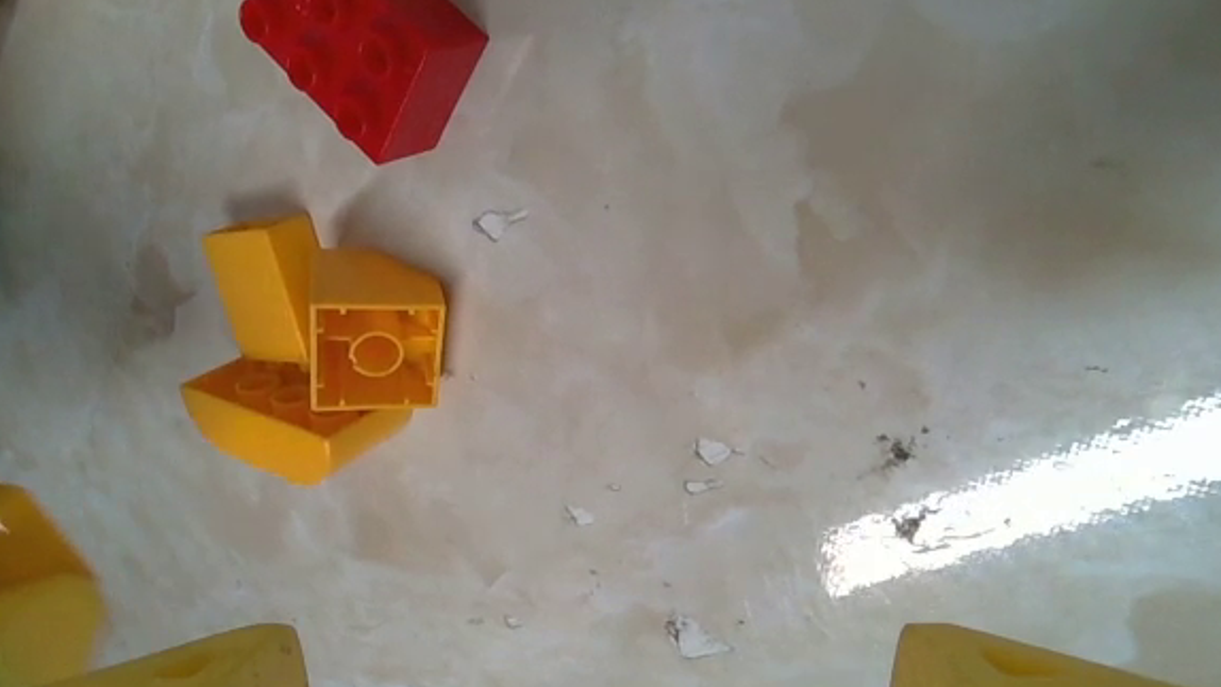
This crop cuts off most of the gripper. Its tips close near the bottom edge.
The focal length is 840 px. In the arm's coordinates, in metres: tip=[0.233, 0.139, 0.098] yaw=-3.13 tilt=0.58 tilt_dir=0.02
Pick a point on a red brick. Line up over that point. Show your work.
Red brick: pixel (362, 26)
Where the gripper would land: (853, 361)
Gap right in the image ≈ -0.101 m
Gap up in the image ≈ 0.057 m
Image right, in the arm's axes = (cos(yaw), sin(yaw)) = (cos(-3.13), sin(-3.13)) = (-1.000, -0.012)
Image up, in the arm's axes = (-sin(yaw), cos(yaw)) = (0.012, -1.000)
Move = gap right * image right + gap up * image up = -0.101 * (-1.000, -0.012) + 0.057 * (0.012, -1.000) = (0.102, -0.056) m
Goal = tip + move = (0.233, 0.139) + (0.102, -0.056) = (0.335, 0.083) m
Length of the move = sqrt(0.102^2 + (-0.056)^2) = 0.116 m
Lined up already (within 0.02 m)? 0.116 >= 0.02, so no
